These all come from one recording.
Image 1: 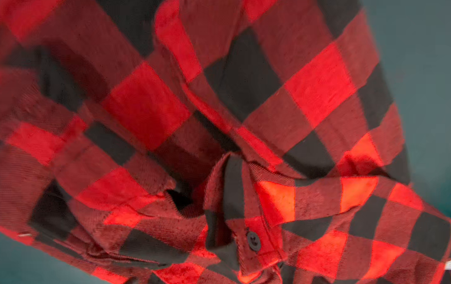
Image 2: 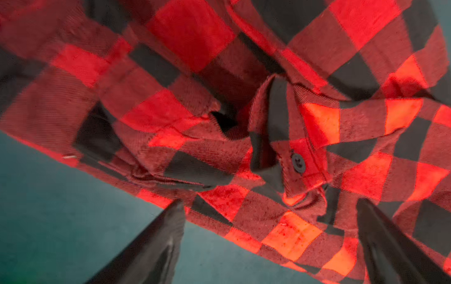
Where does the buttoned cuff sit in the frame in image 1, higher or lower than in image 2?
lower
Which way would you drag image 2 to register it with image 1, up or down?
down
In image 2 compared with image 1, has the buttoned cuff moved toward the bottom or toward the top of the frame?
toward the top
